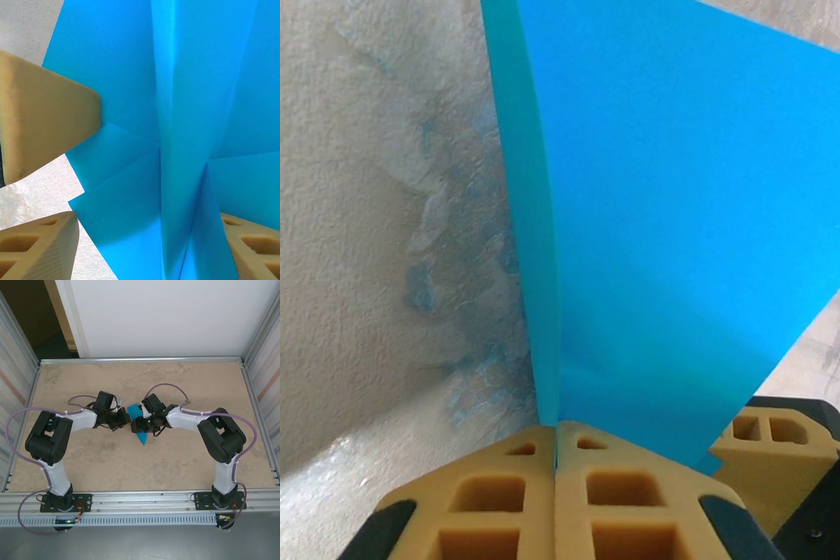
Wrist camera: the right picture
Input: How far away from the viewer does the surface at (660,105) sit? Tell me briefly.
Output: Maybe 9.5 centimeters.
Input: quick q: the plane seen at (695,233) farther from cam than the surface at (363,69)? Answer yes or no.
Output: yes
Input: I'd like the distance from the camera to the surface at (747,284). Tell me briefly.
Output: Approximately 10.1 centimeters.
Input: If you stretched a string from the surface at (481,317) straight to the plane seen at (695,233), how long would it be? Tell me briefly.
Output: Approximately 5.3 centimeters.
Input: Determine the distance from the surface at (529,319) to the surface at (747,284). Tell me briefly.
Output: About 5.2 centimeters.
